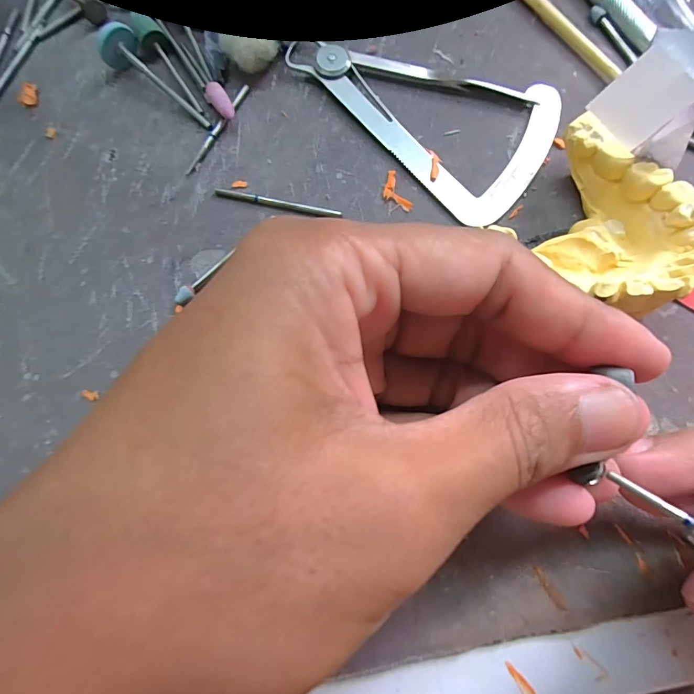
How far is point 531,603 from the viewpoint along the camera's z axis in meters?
0.113

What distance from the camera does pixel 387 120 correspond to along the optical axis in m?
0.145

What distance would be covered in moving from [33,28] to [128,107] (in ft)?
0.179

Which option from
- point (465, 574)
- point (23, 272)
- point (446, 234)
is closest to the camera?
point (446, 234)

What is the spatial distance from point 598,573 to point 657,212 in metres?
0.105

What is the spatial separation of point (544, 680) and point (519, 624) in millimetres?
17

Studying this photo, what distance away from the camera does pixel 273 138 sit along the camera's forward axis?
147 mm

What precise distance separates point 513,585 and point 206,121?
0.588ft

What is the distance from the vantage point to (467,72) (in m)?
0.153

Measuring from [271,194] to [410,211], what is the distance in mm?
48

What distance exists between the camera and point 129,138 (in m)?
0.146

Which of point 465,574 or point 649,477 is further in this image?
point 465,574

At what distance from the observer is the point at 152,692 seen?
0.148ft

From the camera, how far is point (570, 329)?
84 mm

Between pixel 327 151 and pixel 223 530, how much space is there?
0.132m

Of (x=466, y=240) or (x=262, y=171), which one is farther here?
(x=262, y=171)

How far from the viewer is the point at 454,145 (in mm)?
146

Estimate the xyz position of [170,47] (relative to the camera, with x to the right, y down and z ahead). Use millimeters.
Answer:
(-66, -111, 152)

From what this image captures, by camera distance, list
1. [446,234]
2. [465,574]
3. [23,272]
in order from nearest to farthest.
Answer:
[446,234] < [465,574] < [23,272]

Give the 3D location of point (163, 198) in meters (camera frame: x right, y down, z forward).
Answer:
(-0.063, -0.051, 0.141)

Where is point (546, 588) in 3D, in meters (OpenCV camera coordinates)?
(0.055, 0.067, 0.113)

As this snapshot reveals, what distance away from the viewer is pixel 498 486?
0.069 meters
